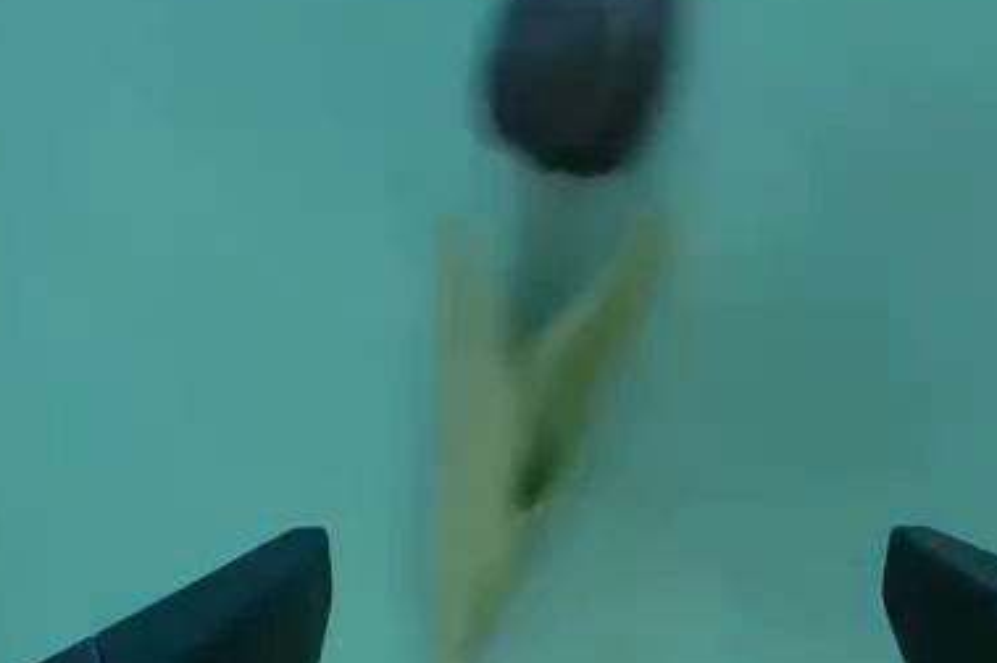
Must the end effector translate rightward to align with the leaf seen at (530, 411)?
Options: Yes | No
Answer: No
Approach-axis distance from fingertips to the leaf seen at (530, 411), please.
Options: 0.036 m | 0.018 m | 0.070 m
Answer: 0.070 m
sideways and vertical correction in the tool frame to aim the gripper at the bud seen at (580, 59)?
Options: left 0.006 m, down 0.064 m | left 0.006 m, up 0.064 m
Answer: left 0.006 m, up 0.064 m
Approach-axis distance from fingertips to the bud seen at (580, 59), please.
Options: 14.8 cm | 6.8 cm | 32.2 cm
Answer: 6.8 cm
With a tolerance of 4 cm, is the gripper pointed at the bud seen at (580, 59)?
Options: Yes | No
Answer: No
